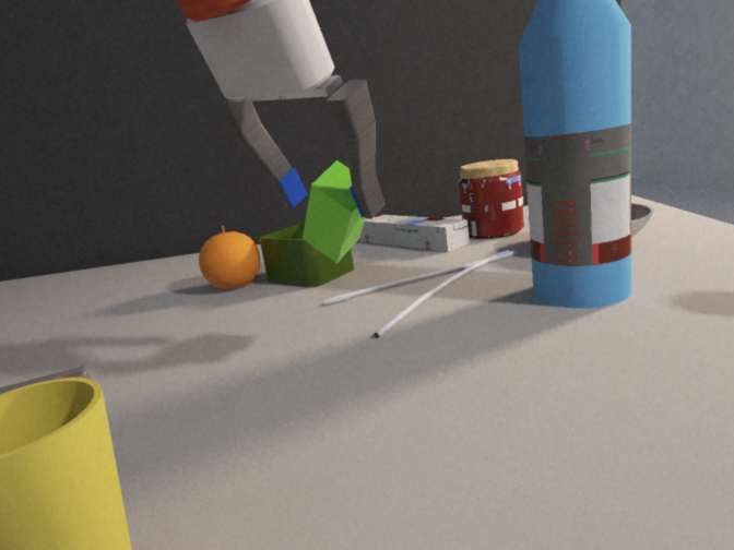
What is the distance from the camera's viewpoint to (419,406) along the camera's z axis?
1.195 feet

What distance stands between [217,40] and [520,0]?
0.738 m

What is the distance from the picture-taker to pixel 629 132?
0.457 metres

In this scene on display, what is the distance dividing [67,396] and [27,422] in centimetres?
2.1

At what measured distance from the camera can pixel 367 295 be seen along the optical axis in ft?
1.996

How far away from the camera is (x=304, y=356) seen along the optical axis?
18.52 inches

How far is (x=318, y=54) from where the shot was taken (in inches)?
11.88

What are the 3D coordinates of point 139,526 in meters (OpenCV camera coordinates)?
(-0.124, 0.137, 0.285)

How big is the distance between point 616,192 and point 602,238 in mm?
40

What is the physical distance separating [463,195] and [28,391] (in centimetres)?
63.7

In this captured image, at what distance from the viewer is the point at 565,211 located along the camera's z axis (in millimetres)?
467

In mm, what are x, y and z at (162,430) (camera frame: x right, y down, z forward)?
(-149, 113, 380)

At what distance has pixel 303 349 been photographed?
485 mm

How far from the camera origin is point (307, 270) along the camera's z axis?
0.662 m

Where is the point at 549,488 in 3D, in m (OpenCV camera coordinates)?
(0.093, 0.109, 0.273)

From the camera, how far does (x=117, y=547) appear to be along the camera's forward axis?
22.5cm
